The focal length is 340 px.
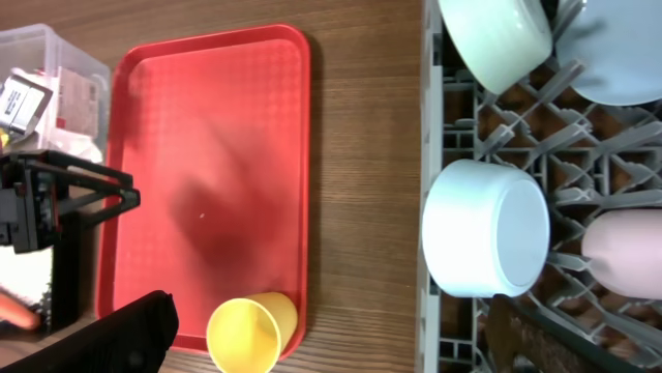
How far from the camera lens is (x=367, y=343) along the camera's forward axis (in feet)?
1.214

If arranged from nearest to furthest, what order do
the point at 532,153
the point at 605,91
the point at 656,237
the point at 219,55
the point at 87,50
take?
the point at 656,237, the point at 605,91, the point at 532,153, the point at 219,55, the point at 87,50

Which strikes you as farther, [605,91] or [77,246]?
[77,246]

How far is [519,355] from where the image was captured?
79mm

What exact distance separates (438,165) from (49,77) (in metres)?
0.463

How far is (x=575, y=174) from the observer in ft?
1.027

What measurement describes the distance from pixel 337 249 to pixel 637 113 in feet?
1.049

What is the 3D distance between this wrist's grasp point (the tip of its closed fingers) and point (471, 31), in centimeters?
24.6

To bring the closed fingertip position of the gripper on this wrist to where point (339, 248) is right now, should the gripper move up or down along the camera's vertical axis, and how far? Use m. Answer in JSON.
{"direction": "down", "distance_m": 0.037}

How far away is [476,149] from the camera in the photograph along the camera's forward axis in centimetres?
34.4

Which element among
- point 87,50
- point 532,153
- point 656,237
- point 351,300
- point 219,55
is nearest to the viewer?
point 656,237

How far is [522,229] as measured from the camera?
0.250 metres

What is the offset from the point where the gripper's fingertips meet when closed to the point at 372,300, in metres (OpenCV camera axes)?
(0.051, 0.093, 0.279)

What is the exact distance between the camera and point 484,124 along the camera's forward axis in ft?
1.167

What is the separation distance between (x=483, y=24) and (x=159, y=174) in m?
0.421

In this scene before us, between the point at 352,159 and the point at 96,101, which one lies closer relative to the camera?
the point at 352,159

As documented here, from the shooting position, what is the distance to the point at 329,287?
38.7 centimetres

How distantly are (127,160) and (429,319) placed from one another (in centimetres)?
44.8

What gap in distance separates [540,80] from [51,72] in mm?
564

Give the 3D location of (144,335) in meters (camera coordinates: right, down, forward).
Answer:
(-0.044, 0.036, 0.080)

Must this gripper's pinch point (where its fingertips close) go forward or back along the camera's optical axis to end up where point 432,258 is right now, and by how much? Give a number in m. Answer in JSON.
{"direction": "forward", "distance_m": 0.160}

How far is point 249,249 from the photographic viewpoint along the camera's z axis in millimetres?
414

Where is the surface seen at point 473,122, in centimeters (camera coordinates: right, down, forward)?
(14.9, -6.4, 34.2)

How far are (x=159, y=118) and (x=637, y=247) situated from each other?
53.6 cm

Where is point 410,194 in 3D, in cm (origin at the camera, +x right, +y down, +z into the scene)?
(9.2, 0.9, 37.5)

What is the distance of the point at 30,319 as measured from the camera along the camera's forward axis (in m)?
0.473
